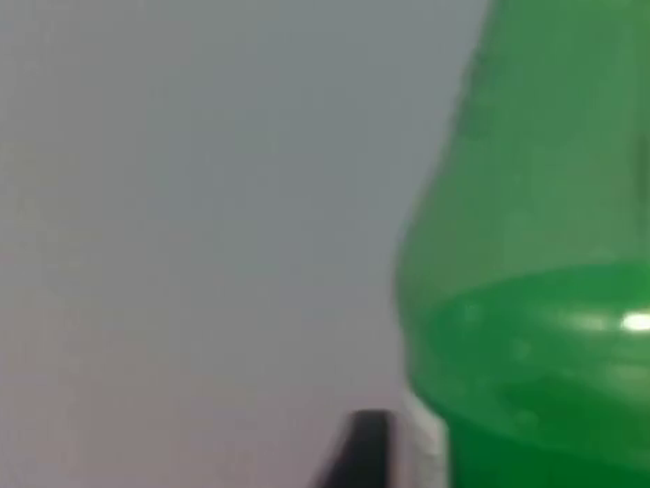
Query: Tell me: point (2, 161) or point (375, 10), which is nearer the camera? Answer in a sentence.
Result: Comparing point (2, 161) and point (375, 10), the smaller distance from the camera belongs to point (2, 161).
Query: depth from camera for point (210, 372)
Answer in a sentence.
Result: The camera is separated from point (210, 372) by 9.8 in.
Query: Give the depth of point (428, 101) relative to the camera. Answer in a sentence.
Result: The camera sees point (428, 101) at a depth of 11.7 in.
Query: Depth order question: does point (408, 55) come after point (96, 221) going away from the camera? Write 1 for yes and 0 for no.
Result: 1
